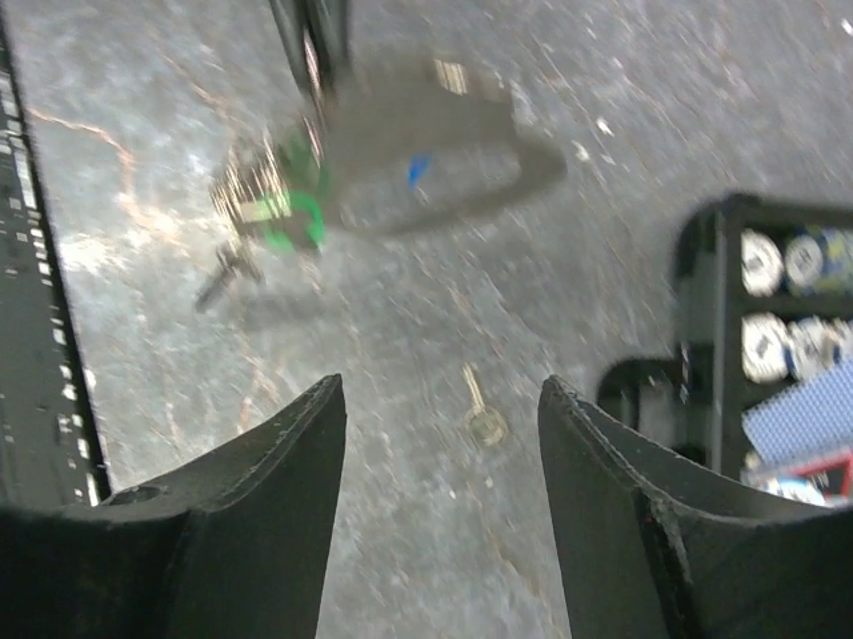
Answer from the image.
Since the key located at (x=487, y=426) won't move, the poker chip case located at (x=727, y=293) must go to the left in the image to meet it.
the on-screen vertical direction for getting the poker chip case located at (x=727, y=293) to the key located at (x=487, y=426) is down
